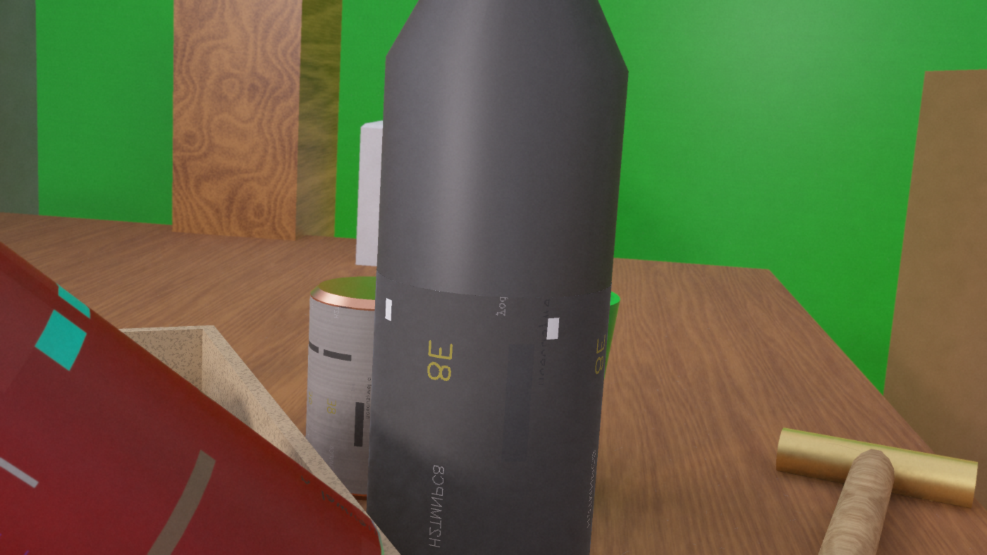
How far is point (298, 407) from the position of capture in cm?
74.3

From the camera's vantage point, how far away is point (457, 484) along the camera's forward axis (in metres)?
0.384

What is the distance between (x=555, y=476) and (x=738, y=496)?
27.3cm

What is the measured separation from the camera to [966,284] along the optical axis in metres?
1.180

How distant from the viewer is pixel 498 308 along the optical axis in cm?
37.2

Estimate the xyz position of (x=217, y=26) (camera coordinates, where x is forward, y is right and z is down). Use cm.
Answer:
(139.7, -35.0, -31.9)

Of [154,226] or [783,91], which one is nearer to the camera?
[154,226]

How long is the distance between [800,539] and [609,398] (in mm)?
250

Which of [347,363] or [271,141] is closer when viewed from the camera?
[347,363]

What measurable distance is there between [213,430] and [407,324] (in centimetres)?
16.7

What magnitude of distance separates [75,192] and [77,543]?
315.2 centimetres

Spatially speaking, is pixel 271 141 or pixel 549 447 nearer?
pixel 549 447

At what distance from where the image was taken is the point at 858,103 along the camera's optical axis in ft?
7.789

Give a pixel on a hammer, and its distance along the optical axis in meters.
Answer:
(871,482), 0.592 meters

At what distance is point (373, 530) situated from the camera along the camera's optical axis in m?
0.245

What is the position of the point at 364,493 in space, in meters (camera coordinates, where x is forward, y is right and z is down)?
(0.586, -0.069, 0.115)

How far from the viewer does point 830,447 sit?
2.146 ft

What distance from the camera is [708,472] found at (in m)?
0.666
